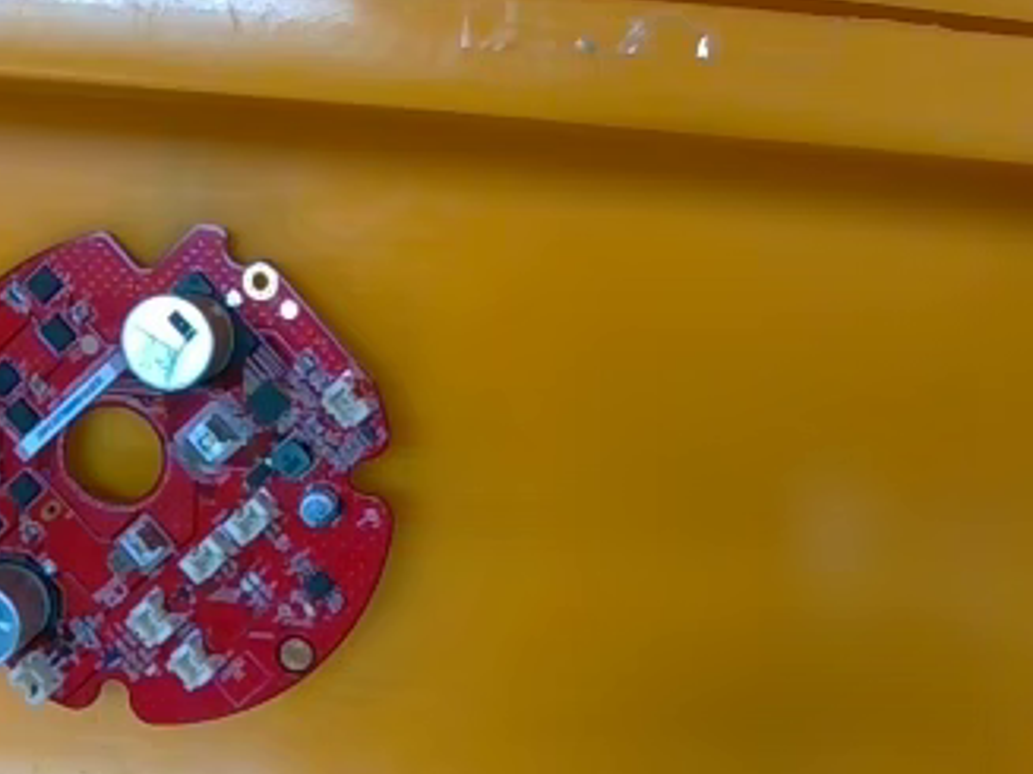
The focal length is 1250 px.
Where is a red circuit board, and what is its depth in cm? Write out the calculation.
Position in the image: (270, 611)
Edge pixels: (50, 580), (314, 317)
Span in the image = sqrt((314 - 50)**2 + (580 - 317)**2) = 373 px
True span ~ 7.2 cm
Depth = focal length * true span / span in the image = 1250 * 7.2 / 373 = 24.1 cm
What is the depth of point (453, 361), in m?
0.232
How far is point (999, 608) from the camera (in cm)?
25.4
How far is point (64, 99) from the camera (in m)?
0.213
